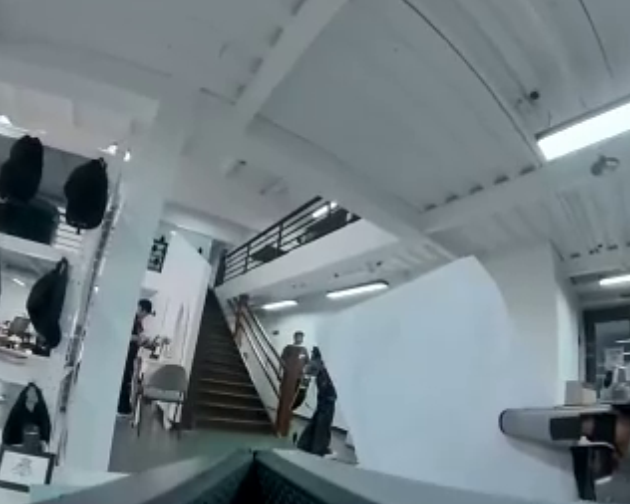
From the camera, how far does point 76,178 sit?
2.609 feet

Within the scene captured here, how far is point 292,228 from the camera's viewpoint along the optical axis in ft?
17.25

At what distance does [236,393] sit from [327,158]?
3178 mm

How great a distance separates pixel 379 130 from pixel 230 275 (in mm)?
4205

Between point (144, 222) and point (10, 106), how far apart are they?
4.81 metres

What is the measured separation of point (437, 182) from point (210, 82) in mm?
1934

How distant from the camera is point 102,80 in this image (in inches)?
56.80

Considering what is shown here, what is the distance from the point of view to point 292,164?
7.140 feet

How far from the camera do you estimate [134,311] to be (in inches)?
50.00

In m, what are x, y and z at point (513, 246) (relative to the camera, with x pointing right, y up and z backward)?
(2.320, 0.130, -3.388)

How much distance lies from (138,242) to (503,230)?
11.104 feet

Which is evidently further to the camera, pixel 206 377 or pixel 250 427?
pixel 206 377

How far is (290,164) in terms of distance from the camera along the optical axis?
217.5 centimetres

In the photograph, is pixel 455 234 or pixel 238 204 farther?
pixel 238 204

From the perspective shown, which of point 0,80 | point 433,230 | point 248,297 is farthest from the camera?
point 248,297

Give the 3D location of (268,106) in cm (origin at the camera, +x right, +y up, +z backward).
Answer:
(-28.7, 100.5, -200.0)

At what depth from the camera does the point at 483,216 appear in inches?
102.72

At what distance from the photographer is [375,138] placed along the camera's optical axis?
223.3 centimetres

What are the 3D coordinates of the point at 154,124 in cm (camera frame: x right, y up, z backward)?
(-90.3, 79.2, -158.3)

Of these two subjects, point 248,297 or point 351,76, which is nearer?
point 351,76

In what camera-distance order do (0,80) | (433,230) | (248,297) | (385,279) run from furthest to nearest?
(248,297) > (385,279) > (433,230) > (0,80)

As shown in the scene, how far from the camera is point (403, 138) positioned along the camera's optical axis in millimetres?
2204

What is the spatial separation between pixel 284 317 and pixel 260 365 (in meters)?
0.98
